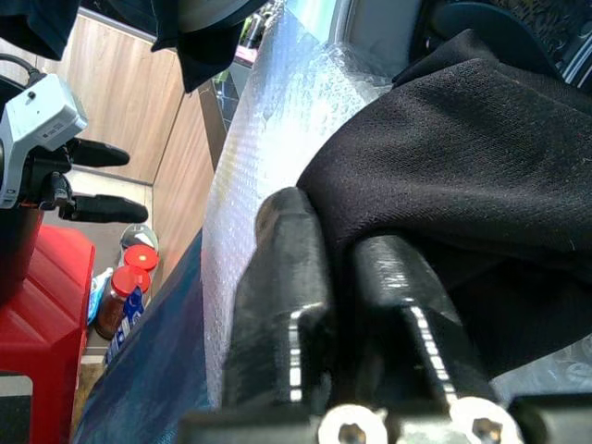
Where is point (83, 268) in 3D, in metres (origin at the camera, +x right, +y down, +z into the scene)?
(-0.371, 0.089, 0.646)

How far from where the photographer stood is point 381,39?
278 mm

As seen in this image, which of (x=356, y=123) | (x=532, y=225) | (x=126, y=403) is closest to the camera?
(x=532, y=225)

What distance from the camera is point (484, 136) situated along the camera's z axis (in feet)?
0.28

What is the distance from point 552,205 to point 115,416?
21.87 inches

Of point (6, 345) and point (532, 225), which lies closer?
point (532, 225)

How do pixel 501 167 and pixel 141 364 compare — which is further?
pixel 141 364

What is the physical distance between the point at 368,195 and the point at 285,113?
194mm

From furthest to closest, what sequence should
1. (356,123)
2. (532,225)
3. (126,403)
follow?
1. (126,403)
2. (356,123)
3. (532,225)

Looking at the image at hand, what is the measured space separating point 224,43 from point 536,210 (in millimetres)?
372

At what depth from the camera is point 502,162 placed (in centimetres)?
8.1

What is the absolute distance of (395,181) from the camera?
0.247ft

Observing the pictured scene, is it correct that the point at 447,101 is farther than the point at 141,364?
No

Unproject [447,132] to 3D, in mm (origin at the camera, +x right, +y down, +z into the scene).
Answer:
(34, -19, 85)

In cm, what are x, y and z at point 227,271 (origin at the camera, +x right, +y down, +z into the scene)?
(-5.4, 4.2, 28.7)

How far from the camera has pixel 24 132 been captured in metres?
0.23

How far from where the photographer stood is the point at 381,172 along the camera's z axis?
0.259 feet

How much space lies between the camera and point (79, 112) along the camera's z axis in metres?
0.23

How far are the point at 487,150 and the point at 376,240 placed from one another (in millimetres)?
39

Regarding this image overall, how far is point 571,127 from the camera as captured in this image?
0.08 metres

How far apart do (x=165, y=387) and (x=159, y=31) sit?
374mm

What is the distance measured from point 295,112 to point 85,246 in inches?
23.76

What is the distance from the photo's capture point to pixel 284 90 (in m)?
0.26
